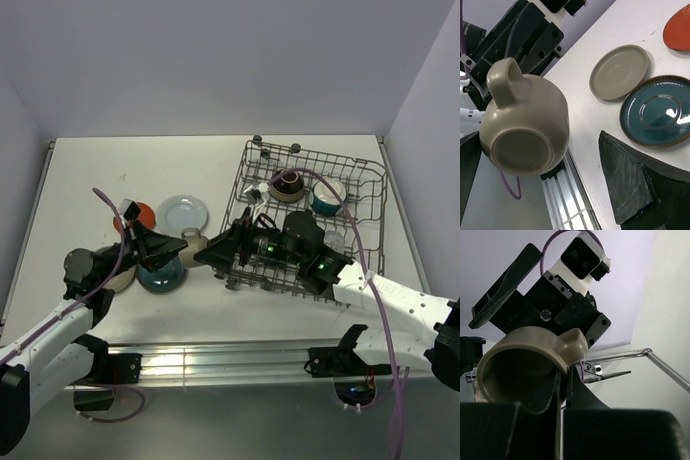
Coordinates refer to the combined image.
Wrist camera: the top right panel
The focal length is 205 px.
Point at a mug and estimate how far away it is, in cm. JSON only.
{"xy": [524, 125], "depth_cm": 11.9}
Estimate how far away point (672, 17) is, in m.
0.416
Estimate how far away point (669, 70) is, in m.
0.390
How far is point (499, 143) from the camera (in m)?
0.125
